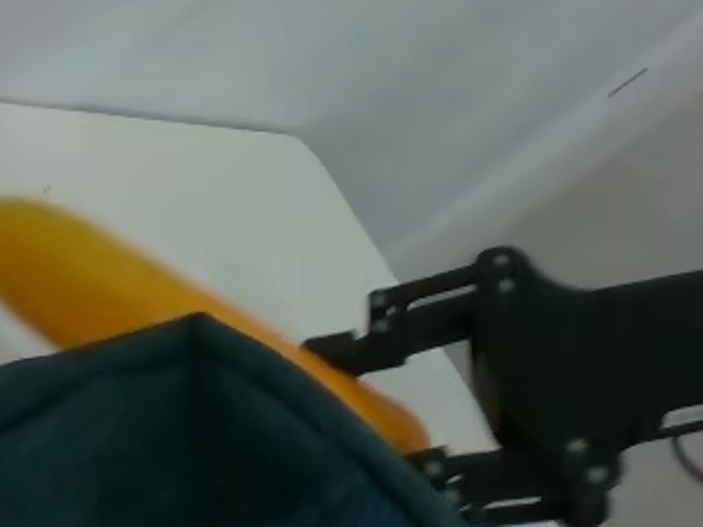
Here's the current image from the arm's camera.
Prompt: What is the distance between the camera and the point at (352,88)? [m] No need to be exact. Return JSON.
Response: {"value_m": 0.86}

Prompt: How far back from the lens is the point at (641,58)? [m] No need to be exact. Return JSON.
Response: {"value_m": 1.19}

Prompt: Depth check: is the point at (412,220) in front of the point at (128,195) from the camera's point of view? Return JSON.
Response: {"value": false}

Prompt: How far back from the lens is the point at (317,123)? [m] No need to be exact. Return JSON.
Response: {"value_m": 0.89}

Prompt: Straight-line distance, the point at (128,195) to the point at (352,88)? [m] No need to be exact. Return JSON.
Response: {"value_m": 0.24}

